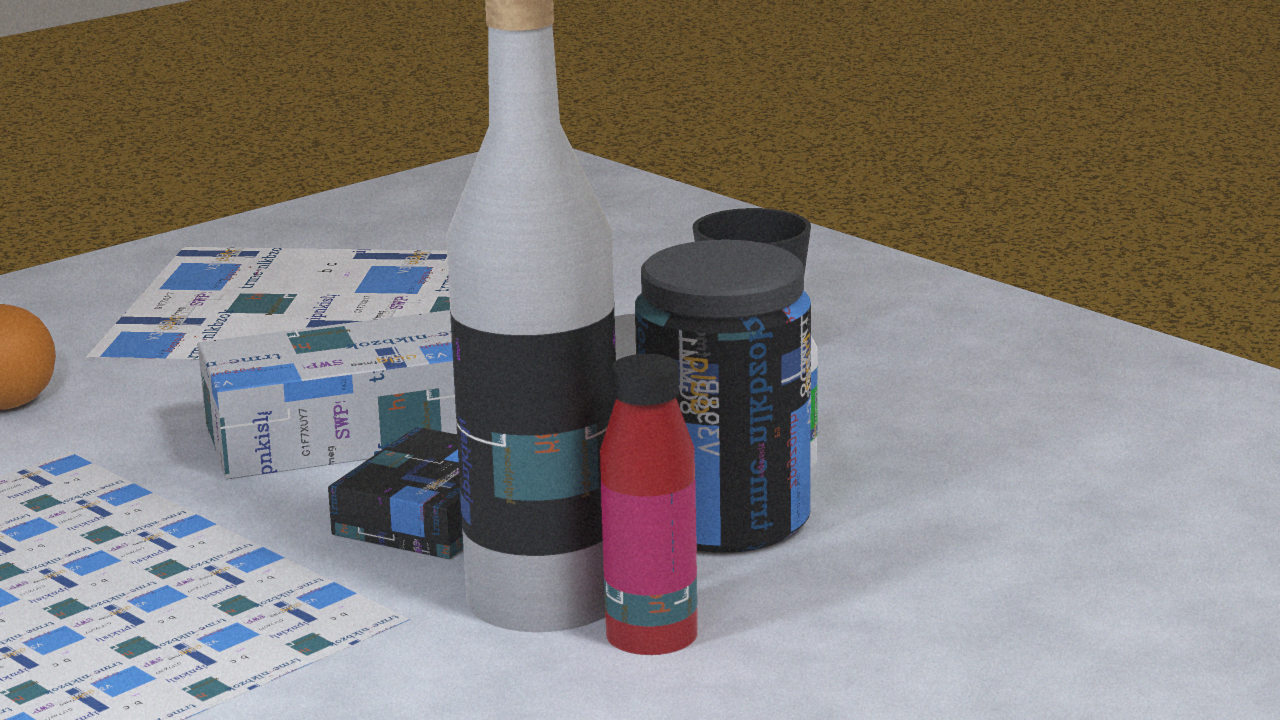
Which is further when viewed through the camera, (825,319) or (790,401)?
(825,319)

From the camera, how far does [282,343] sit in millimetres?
1371

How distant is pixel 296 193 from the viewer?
15.719 ft

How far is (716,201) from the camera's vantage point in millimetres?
1766

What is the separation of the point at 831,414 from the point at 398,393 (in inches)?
9.73

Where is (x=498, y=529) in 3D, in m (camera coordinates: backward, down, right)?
(-1.138, 0.079, -0.066)

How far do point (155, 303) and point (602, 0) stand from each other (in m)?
4.772

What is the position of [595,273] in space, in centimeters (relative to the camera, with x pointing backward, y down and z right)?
(-110.3, -3.9, -2.0)

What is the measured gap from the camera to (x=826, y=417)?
138.7 cm

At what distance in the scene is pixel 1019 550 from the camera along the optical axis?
1.222 metres

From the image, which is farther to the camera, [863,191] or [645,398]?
[863,191]

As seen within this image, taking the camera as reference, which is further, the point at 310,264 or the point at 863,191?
the point at 863,191

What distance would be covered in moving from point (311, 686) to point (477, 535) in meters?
0.106

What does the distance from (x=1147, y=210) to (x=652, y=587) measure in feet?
11.794

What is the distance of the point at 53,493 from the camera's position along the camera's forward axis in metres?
1.314

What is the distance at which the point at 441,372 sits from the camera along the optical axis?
1.342 meters

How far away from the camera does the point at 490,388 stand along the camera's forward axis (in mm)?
1113

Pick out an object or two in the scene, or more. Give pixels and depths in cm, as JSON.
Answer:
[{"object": "bottle", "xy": [530, 346], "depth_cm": 110.0}, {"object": "jar", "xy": [737, 382], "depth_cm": 118.8}]
